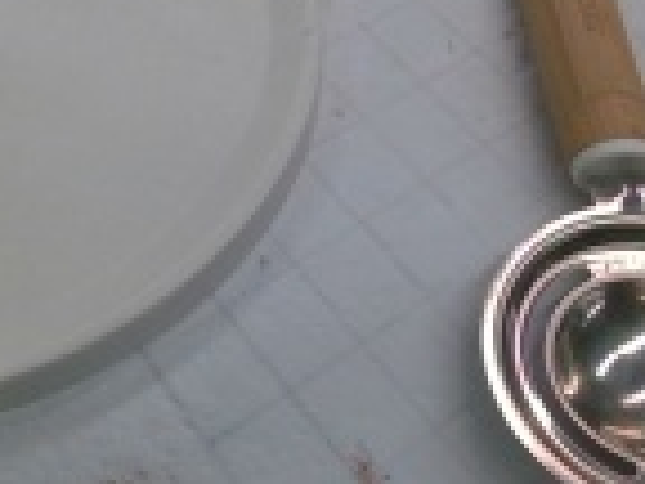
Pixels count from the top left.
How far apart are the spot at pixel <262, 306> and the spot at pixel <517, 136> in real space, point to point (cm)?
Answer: 8.0 cm.
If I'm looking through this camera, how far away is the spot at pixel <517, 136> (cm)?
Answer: 24.6 cm.
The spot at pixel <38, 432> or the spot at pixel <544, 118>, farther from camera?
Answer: The spot at pixel <544, 118>.
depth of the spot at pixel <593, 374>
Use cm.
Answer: 20.2 cm.
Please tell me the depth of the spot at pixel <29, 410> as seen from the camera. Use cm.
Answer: 19.5 cm.
